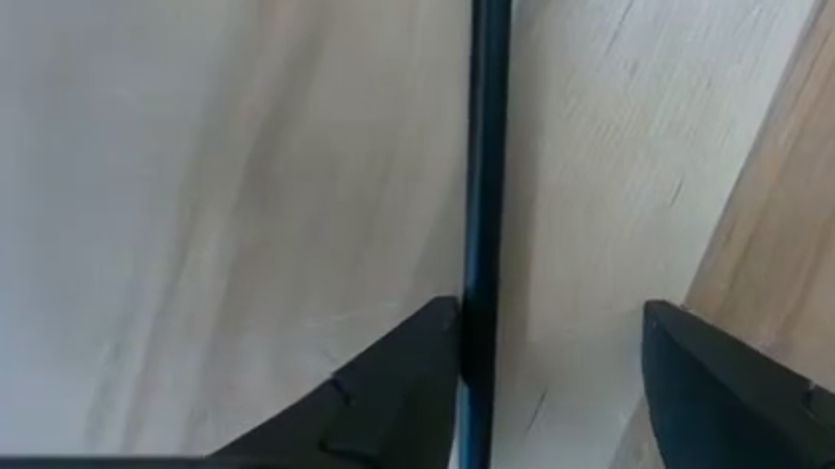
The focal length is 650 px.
With the gripper as reference, the thin dark paintbrush at (486, 163) sits to the left.
The distance from the camera to the thin dark paintbrush at (486, 163) is 8.9 cm.
